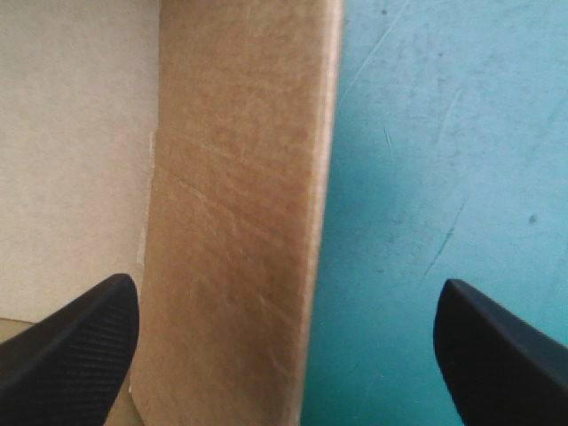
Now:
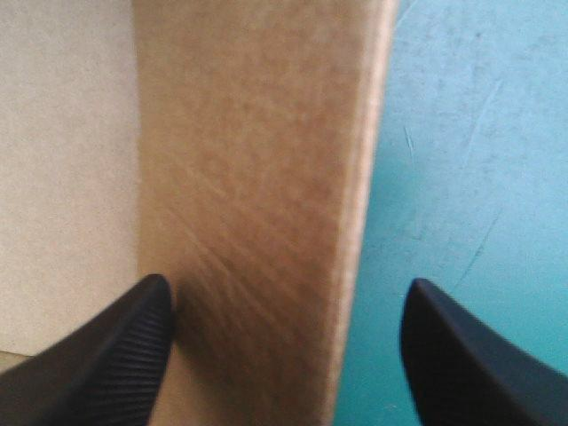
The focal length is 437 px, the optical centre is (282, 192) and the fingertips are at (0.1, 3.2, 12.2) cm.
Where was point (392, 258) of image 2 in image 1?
[377, 239]
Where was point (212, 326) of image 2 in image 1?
[218, 262]
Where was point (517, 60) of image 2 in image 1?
[473, 74]
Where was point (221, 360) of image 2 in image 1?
[225, 287]
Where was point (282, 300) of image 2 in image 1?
[275, 219]
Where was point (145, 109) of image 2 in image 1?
[165, 106]
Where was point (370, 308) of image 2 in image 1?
[359, 283]
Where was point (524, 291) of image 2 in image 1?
[490, 267]
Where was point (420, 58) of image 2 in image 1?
[395, 72]
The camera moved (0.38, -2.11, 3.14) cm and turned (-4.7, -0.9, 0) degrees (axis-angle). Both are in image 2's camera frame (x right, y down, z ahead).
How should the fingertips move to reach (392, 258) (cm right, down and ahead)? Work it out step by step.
In image 1: (377, 239)
Lens distortion: small
With the camera's turn undone = (377, 239) rotated by (4.7, 0.9, 0) degrees = (384, 203)
Shift in y = 203 − 258 = -55 px
Pixels from centre = 203 − 192 = 11 px
Depth = (focal length × move down − pixels from centre × move ahead) / shift = (437 × (-2.11) − 11 × 3.14) / (-55) = (-922.07 − 34.54) / (-55) = -956.61 / (-55) = 17.4 cm
Right of the camera = (x − centre x) × depth / focal length = (392 − 282) × 17.4 / 437 = 4.4 cm
Down from the camera = (y − centre y) × depth / focal length = (258 − 192) × 17.4 / 437 = 2.6 cm
Offset = (right, down, depth) − fingertips = (4.4, 2.6, 17.4) − (0.1, 3.2, 12.2) = (4.3, -0.6, 5.2) cm
Is that point where the fingertips would close? no
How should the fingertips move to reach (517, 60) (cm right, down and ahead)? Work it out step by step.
In image 1: (473, 74)
Lens distortion: small
With the camera's turn undone = (473, 74) rotated by (4.7, 0.9, 0) degrees = (486, 34)
Shift in x = 486 − 517 = -31 px
Pixels from centre = 486 − 282 = 204 px
Depth = (focal length × move right − pixels from centre × move ahead) / shift = (437 × 0.38 − 204 × 3.14) / (-31) = (166.06 − 640.56) / (-31) = -474.5 / (-31) = 15.3 cm
Right of the camera ≈ 8.1 cm
Down from the camera ≈ -4.5 cm
Offset = (right, down, depth) − fingertips = (8.1, -4.5, 15.3) − (0.1, 3.2, 12.2) = (8.0, -7.7, 3.1) cm
Is that point where the fingertips would close? no
